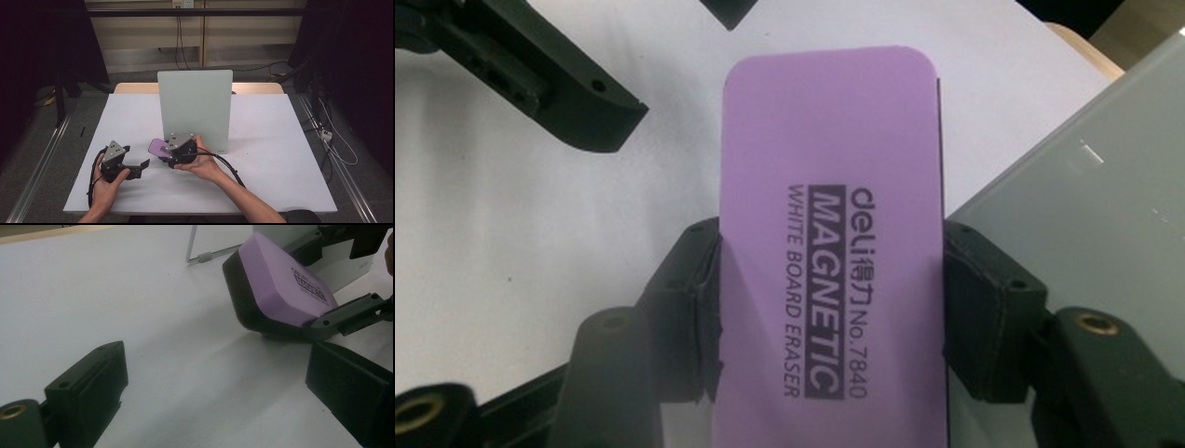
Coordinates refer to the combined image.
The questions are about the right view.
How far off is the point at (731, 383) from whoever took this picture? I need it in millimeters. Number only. 87
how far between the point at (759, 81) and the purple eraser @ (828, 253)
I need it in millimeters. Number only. 41
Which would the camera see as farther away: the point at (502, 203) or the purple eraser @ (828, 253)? point at (502, 203)
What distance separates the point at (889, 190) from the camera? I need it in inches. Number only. 3.3
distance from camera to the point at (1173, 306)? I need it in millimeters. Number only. 70
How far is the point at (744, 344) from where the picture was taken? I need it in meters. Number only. 0.087
